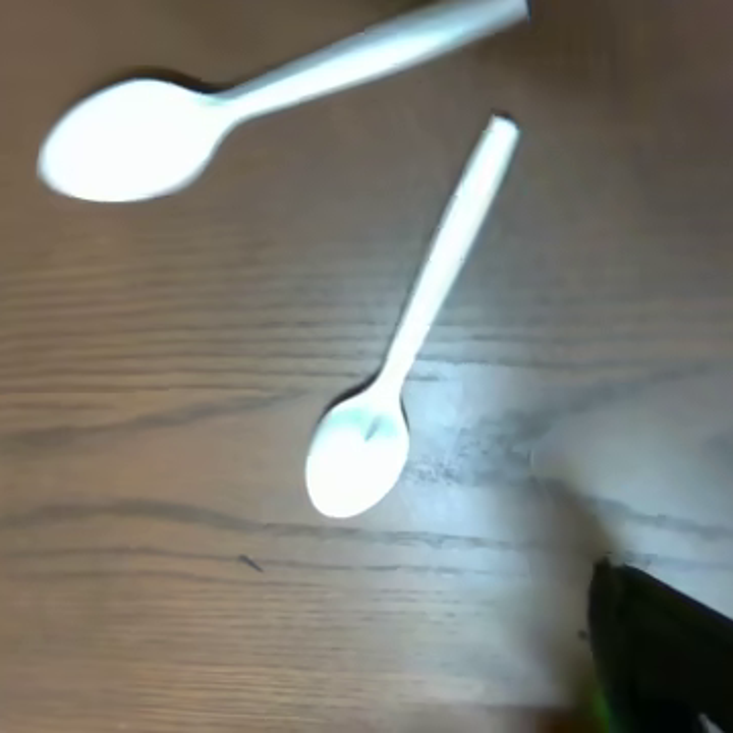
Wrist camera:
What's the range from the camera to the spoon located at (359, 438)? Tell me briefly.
About 26.6 centimetres.
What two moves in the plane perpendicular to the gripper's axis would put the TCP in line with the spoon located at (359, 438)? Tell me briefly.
The gripper should go 3.5 centimetres right and 7.1 centimetres down.
